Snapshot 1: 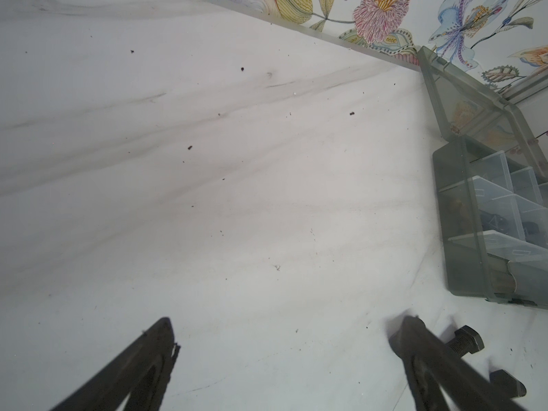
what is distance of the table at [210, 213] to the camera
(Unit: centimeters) 20.0 cm
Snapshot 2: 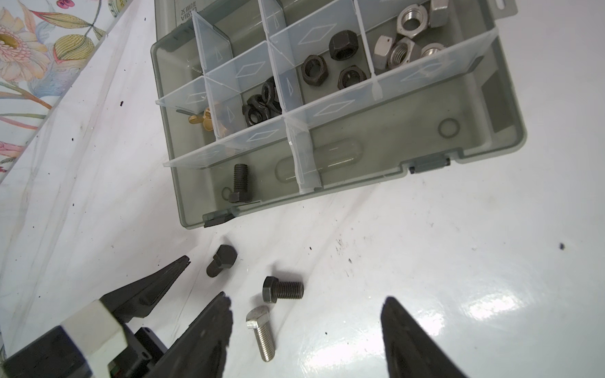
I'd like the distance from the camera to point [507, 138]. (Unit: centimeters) 15.2 cm
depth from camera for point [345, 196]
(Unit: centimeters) 23.0 cm
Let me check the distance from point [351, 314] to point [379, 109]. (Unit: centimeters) 18.7 cm
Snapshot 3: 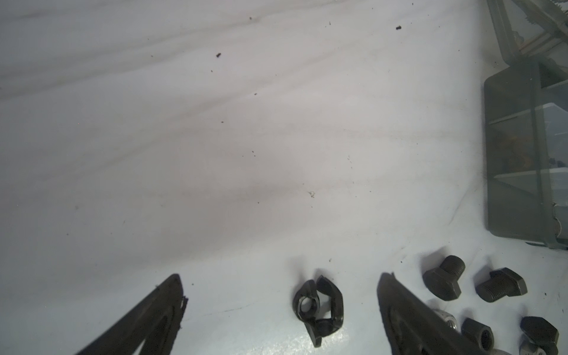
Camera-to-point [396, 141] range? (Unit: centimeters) 20.1 cm
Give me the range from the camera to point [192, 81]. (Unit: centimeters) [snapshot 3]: 14.5 cm
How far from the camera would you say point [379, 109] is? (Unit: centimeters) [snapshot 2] 21.3 cm
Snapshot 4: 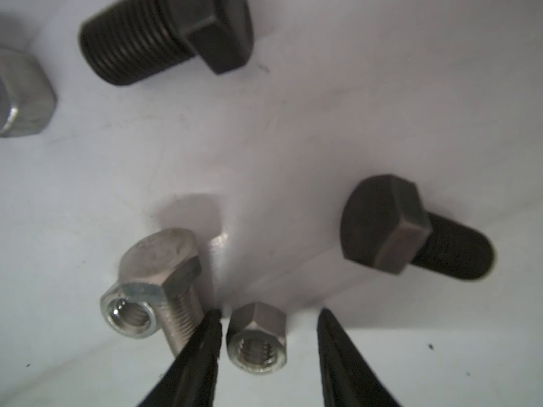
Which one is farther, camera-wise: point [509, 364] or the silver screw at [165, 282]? point [509, 364]
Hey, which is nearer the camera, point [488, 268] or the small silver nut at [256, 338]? point [488, 268]
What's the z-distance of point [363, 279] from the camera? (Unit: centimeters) 8.9 cm
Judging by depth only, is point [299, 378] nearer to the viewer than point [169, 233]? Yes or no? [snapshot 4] no
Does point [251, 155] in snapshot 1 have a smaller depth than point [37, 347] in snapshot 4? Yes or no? no
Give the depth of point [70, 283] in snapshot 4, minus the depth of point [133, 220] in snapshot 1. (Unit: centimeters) -7.7 cm
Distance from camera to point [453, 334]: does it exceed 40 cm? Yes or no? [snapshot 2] no
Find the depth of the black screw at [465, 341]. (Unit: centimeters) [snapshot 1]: 23.7 cm
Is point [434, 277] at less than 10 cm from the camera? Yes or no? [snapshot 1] no
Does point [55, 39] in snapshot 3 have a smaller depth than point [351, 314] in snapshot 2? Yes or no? yes
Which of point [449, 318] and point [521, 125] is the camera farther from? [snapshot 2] point [449, 318]
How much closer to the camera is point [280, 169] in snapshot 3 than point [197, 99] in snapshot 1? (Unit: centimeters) 6.6 cm
